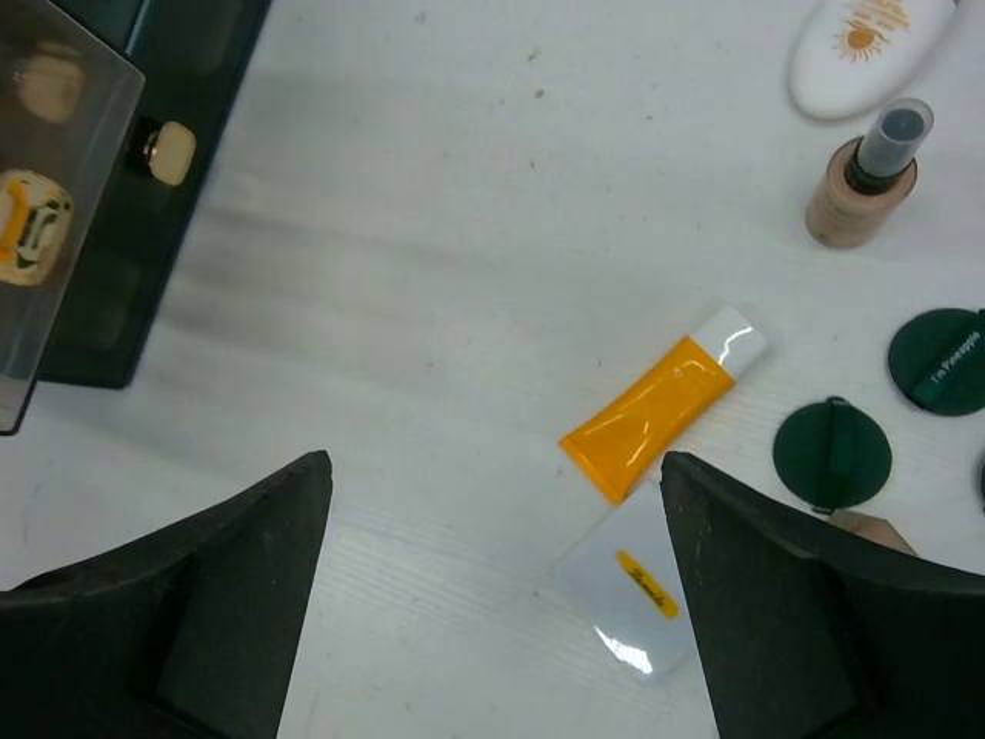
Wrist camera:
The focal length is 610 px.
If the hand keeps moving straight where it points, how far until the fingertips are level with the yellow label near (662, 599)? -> 37mm.
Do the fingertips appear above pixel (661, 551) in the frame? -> Yes.
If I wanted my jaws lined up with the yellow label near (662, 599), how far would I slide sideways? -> 85mm to the right.
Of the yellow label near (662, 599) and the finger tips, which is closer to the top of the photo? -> The finger tips.
